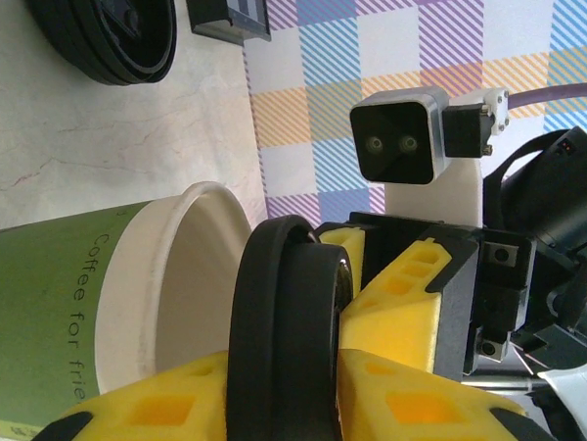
- Who's closer to the camera, the point at <274, 255> or the point at <285, 103>?
- The point at <274, 255> is nearer.
- Can you tell how far the lid located at <281, 331> is from the camera? I need it in meters.
- The depth is 0.083 m.
- I want to know how far the point at <274, 255> is from the lid located at <281, 331>. I need it in meters.
- roughly 0.017 m
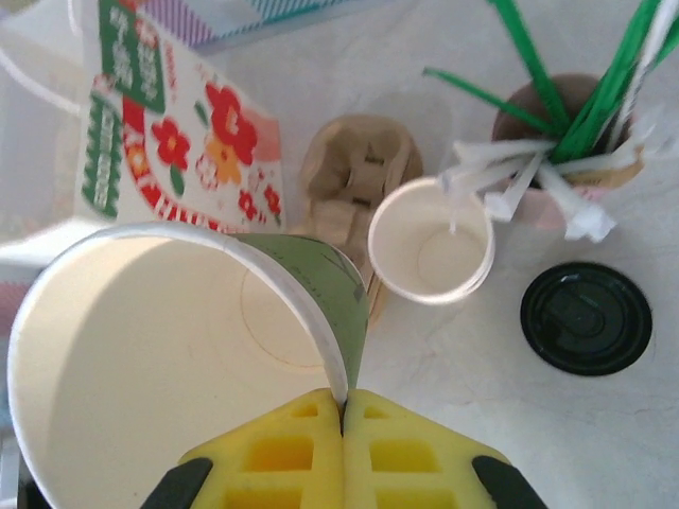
- Who's closer to the camera, the point at <48, 261> or the point at <510, 313>?
- The point at <48, 261> is nearer.
- Can you tell how far the green label located at <129, 58> is from the camera? I need it in meters.
- The depth is 0.329 m.
- I want to know how far the point at <510, 313> is from the point at <345, 426>. I need it in meters.
- roughly 0.366 m
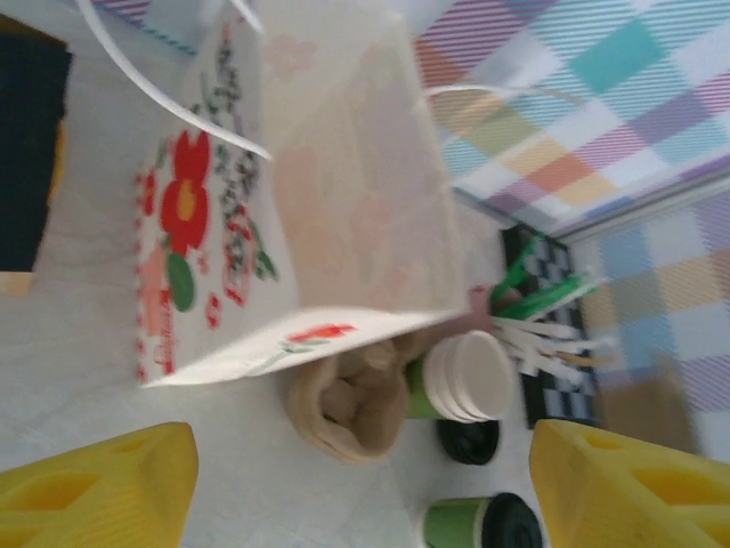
- Who's closer to the camera, the bag located at <331, 194> or the point at <123, 506>?
- The point at <123, 506> is nearer.
- Can you tell how far the takeout coffee located at <481, 525> is from the camera? I need it in meters.
- The depth is 0.437 m.
- I want to know how far the loose black lid located at <468, 440> is from the bag located at <331, 194>. I need it in meters.
- roughly 0.388 m
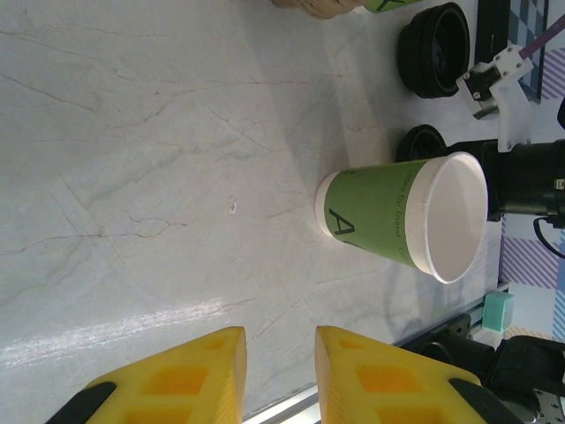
- Who's closer to the camera, the point at <61, 170> or the point at <532, 166>?
- The point at <61, 170> is nearer.
- Can you tell how far the point at <224, 40> is from the camera? I need it in meters.
- The depth is 0.231 m.
- I want to know how far the point at <532, 166> is from the cup located at <397, 216>. I need it in meters.
- roughly 0.122 m
